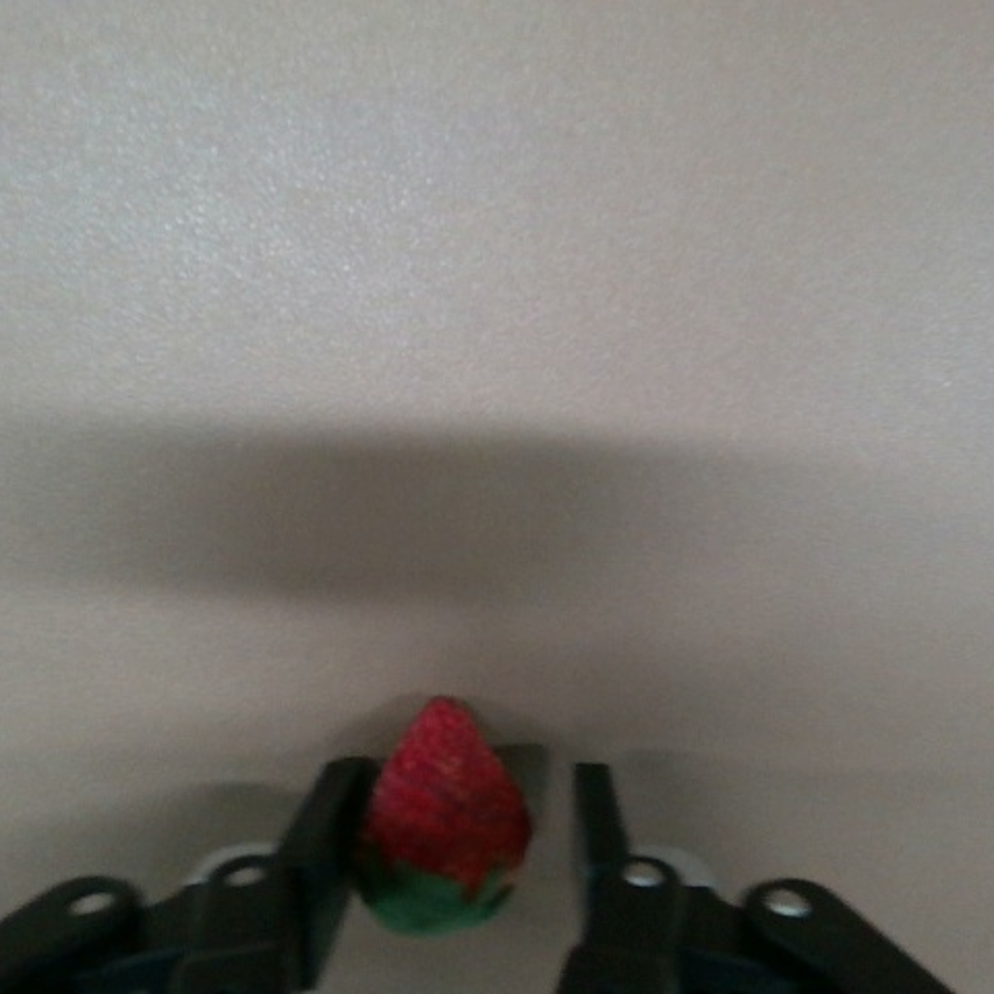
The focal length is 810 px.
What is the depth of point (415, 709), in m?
0.15
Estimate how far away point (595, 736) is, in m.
0.16
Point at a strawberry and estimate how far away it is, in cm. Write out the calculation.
Location: (444, 814)
Opposite edges: (404, 931), (484, 735)
Span in pixels = sqrt((484 - 404)^2 + (931 - 735)^2) = 212 px
Actual span ≈ 3.4 cm
Depth = focal length * actual span / span in pixels = 810 * 3.4 / 212 = 13.0 cm
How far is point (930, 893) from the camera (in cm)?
17.7
